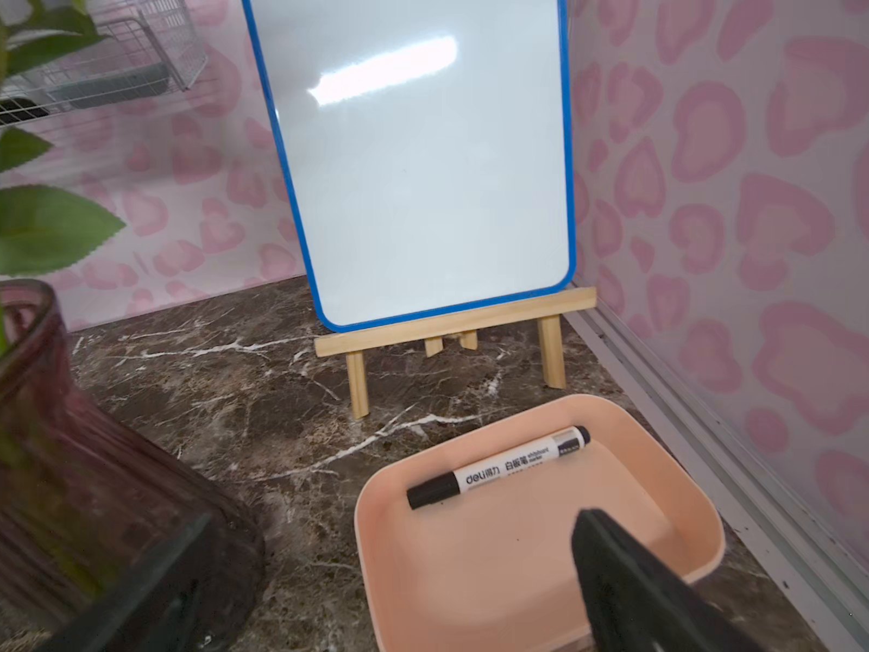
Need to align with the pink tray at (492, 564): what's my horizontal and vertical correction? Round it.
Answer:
7 centimeters right, 15 centimeters down
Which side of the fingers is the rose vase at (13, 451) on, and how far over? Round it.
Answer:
13 centimeters left
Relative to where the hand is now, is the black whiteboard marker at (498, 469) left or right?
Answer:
right
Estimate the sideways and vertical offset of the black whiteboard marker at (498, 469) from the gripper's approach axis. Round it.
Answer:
8 centimeters right, 12 centimeters down
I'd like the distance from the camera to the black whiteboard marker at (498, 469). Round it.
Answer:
roughly 27 centimeters
